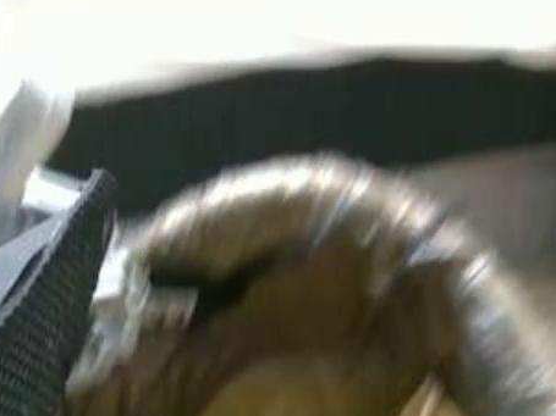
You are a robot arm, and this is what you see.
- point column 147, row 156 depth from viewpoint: 60 cm
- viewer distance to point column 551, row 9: 53 cm
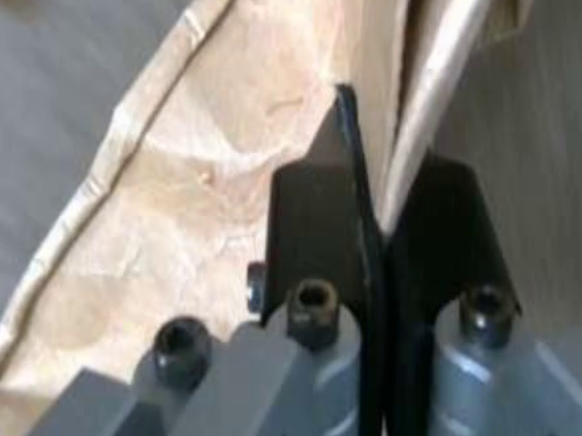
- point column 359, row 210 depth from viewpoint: 11 cm
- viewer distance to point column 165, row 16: 23 cm
